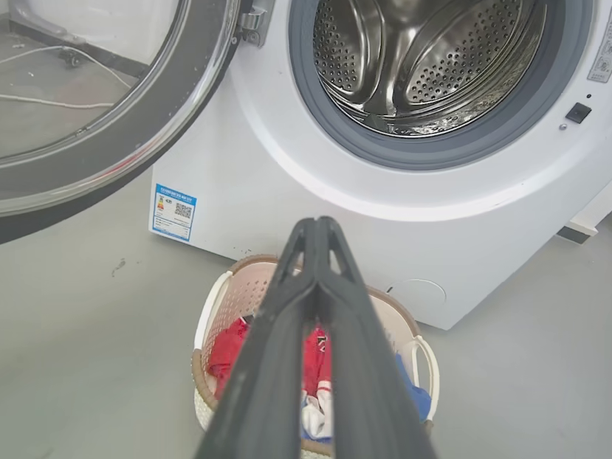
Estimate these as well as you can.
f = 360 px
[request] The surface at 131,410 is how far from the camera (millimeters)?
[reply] About 502 mm.
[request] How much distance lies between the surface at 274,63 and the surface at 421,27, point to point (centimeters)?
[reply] About 43.5 cm.
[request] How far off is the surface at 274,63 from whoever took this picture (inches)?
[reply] About 17.8 in.
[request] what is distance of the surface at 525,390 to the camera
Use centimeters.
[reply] About 72.1 cm.
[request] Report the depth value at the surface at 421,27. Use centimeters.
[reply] About 71.3 cm.
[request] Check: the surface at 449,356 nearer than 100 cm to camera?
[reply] Yes.
